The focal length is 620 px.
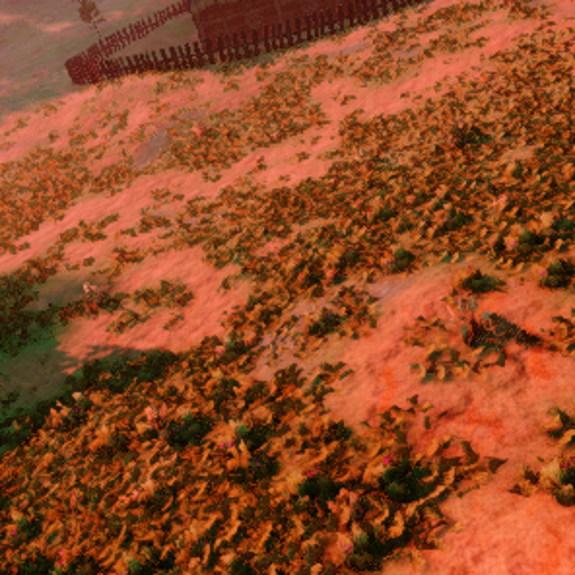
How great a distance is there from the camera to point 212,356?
13144 mm

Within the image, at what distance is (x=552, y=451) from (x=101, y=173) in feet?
82.6

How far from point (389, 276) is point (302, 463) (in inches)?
197

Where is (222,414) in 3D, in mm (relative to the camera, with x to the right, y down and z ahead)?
(-1165, 2279, 10799)

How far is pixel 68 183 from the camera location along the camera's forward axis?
94.3 feet

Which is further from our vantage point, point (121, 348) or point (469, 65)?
point (469, 65)

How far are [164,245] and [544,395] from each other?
45.9 ft

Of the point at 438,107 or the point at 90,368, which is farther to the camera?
the point at 438,107

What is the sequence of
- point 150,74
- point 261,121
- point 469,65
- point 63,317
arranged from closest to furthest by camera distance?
point 63,317
point 469,65
point 261,121
point 150,74

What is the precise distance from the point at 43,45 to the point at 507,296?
61.2 m

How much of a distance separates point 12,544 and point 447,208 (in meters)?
10.3

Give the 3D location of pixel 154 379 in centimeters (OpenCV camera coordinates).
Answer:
(-292, 205, 1331)

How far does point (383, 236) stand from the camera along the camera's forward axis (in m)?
14.2

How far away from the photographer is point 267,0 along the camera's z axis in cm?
4368

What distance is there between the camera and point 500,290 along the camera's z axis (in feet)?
34.0

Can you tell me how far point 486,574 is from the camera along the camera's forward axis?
5.81m

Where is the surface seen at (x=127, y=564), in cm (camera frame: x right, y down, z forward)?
(-209, 362, 774)

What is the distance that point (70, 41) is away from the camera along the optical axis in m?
58.4

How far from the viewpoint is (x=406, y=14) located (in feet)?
111

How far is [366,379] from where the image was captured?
9673 millimetres

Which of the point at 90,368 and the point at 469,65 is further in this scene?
the point at 469,65

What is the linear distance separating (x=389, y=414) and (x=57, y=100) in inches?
1371

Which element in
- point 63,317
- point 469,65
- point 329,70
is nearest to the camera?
point 63,317
